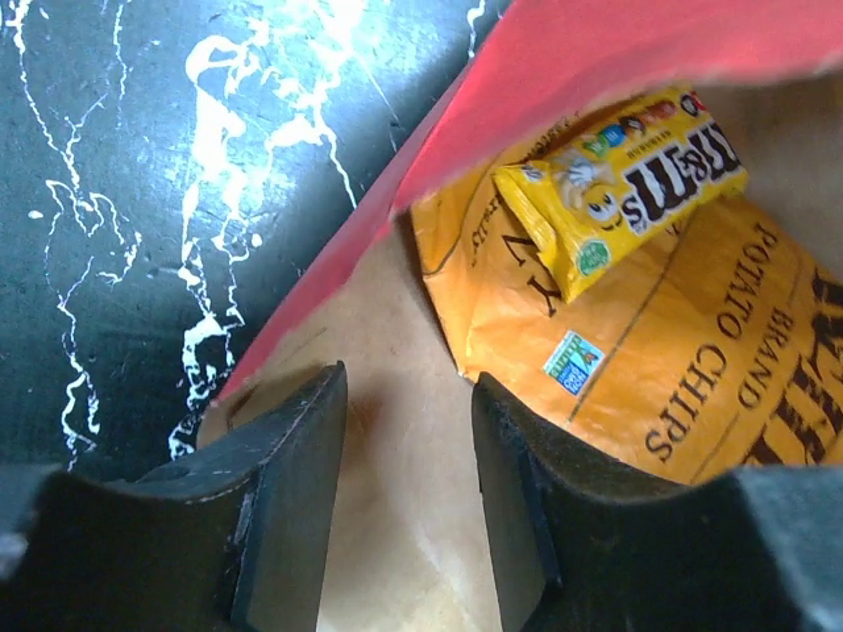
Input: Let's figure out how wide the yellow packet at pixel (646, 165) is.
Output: 0.053 meters
